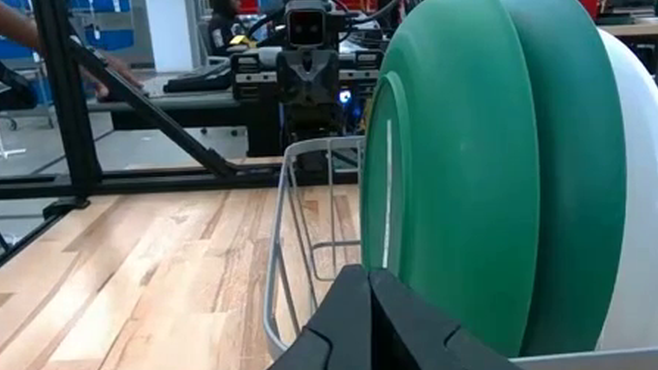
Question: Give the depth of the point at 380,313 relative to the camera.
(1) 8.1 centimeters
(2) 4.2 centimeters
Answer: (1)

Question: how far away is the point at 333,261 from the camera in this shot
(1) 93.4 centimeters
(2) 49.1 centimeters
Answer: (2)

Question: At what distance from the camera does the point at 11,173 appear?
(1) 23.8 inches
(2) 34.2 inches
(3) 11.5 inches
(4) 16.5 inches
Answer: (2)

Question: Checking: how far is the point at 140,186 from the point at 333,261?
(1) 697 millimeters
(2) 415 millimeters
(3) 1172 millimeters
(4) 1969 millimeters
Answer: (2)

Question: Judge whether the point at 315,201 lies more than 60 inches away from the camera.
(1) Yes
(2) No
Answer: (2)

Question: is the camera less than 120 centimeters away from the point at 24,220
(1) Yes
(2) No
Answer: (1)

